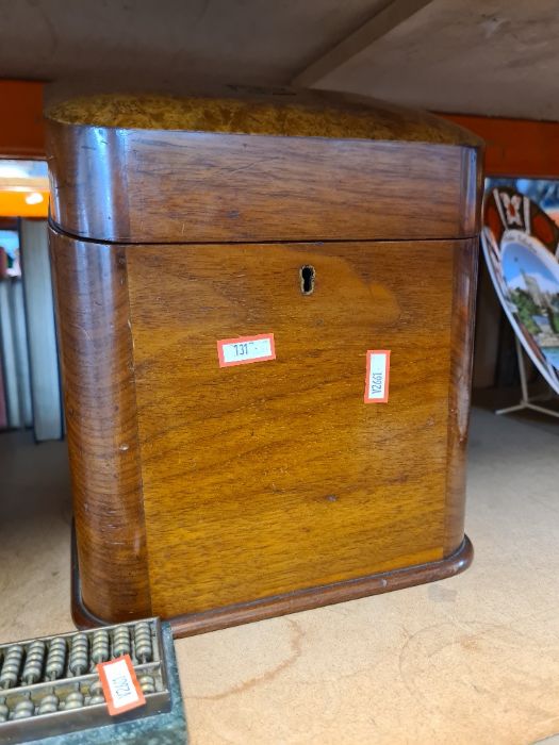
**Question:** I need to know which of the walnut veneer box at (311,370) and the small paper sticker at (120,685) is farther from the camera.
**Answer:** The walnut veneer box is deeper.

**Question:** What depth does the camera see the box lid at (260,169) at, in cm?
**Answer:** I'd estimate 39.0 cm.

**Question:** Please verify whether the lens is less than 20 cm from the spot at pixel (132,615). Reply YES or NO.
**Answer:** NO

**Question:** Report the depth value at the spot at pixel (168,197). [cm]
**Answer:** Depth: 37.9 cm.

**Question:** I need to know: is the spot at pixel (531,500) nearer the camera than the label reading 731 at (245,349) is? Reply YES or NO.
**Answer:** NO

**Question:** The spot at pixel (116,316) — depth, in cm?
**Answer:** I'd say 38.4 cm.

